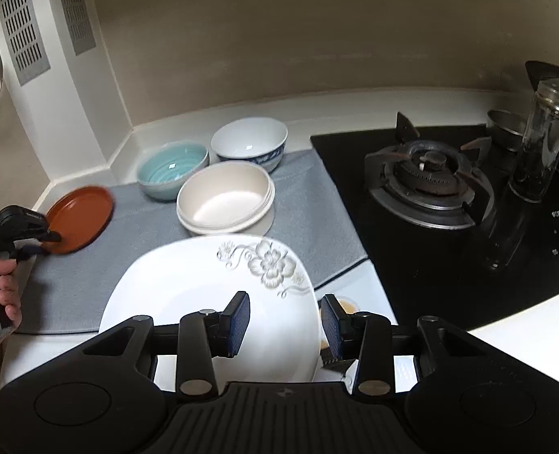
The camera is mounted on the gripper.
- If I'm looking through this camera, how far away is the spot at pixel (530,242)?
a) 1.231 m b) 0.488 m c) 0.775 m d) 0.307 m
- d
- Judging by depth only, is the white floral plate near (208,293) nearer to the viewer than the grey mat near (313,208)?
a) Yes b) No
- a
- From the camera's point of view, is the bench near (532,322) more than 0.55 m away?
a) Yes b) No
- b
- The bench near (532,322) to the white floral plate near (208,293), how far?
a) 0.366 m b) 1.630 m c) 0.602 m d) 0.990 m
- a
